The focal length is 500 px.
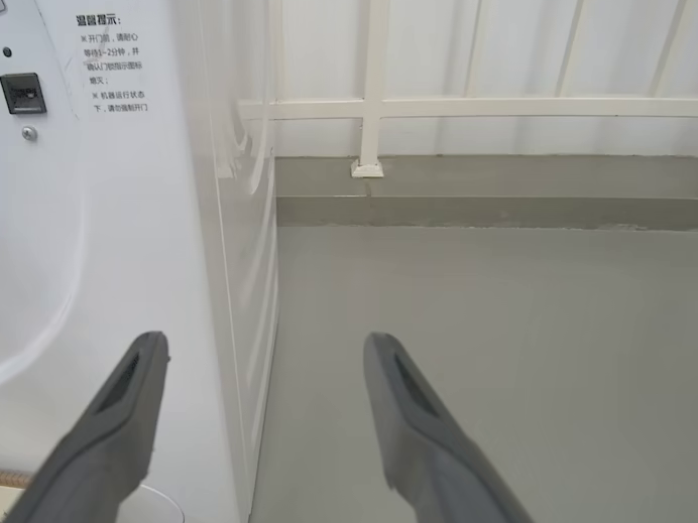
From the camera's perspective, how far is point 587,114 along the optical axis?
1250mm

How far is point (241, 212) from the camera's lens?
42.7 cm

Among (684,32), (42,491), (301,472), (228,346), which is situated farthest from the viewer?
(684,32)

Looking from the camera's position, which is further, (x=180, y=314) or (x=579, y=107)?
(x=579, y=107)

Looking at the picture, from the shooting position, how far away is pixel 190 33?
258 millimetres

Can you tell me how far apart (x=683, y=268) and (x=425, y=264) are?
482 millimetres

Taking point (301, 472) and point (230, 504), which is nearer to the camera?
point (230, 504)

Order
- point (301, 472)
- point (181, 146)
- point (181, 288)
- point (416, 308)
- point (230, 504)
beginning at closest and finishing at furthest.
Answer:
point (181, 146) < point (181, 288) < point (230, 504) < point (301, 472) < point (416, 308)

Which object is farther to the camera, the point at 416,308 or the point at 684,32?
the point at 684,32

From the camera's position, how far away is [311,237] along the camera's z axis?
1155mm

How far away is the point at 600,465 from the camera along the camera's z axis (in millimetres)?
655

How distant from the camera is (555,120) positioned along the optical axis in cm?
136.8

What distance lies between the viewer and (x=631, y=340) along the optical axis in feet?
2.868

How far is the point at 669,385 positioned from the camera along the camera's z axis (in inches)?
31.00

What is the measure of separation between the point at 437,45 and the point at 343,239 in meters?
0.499

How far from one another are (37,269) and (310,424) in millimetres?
447

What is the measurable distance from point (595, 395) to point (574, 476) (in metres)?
0.161

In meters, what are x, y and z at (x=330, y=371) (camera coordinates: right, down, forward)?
(-0.030, 0.171, 0.768)

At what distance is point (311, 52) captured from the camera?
1.222 meters

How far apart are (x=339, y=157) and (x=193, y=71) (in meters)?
1.110

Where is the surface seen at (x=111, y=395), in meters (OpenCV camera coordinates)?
(-0.043, 0.024, 0.081)

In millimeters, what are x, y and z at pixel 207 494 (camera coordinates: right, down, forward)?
(-130, 217, 428)

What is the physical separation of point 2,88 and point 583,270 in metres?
1.033
